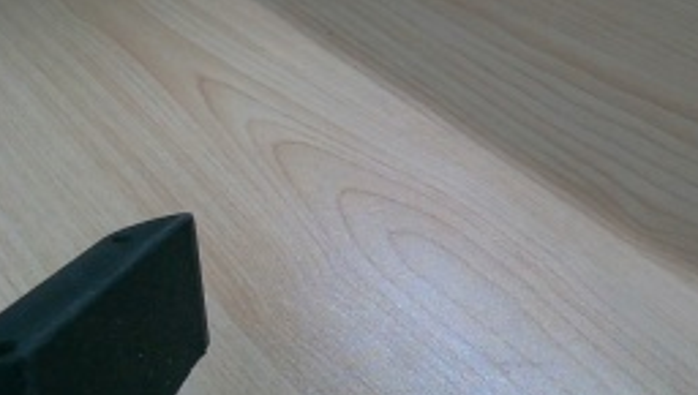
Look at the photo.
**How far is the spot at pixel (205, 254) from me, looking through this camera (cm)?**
23.1 centimetres.

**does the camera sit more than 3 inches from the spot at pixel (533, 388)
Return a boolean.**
True

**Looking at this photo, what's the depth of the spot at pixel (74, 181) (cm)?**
26.2 centimetres.

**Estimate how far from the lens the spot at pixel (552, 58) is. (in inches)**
12.8 inches.

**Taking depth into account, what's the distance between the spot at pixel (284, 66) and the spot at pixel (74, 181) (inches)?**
4.6 inches.

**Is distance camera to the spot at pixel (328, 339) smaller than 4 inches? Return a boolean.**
False

